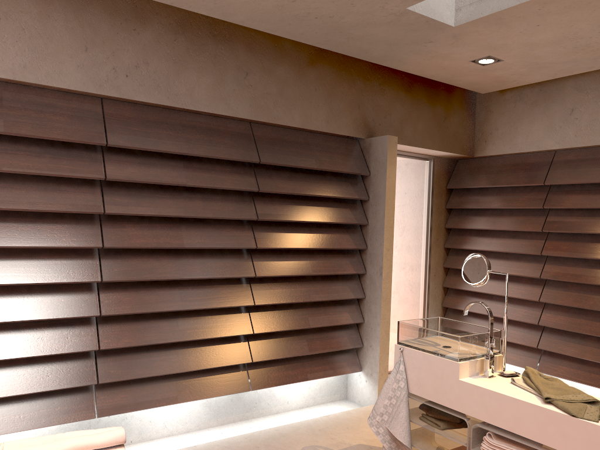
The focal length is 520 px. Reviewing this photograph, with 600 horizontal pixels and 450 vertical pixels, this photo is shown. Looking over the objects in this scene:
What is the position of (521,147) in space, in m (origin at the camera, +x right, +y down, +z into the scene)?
(1.90, -0.66, 4.45)

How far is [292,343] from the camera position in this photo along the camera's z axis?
3676mm

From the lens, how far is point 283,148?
142 inches

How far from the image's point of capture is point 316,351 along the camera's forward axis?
12.3 feet

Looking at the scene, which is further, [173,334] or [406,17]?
[173,334]

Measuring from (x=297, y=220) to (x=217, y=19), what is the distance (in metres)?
1.42

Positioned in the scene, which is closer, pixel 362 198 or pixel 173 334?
pixel 173 334

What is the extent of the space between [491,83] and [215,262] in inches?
104

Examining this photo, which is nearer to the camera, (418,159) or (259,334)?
(259,334)

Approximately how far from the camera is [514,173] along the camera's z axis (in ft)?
14.7

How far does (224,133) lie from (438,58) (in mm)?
1579

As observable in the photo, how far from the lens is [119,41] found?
2972 mm

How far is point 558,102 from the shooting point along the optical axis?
420 cm

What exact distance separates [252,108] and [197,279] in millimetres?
1187

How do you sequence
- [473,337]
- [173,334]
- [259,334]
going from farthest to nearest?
[259,334] → [173,334] → [473,337]

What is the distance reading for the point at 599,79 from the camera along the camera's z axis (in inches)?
155

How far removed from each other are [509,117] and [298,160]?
6.96ft

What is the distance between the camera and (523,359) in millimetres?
4329

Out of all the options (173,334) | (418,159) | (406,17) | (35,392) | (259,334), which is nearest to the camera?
(35,392)

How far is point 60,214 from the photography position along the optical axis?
2.83m

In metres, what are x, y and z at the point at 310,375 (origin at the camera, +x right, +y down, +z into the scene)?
(0.07, 1.08, 3.74)

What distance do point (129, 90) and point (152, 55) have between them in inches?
10.4

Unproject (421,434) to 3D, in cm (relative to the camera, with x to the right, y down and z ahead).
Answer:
(66, 114, 284)
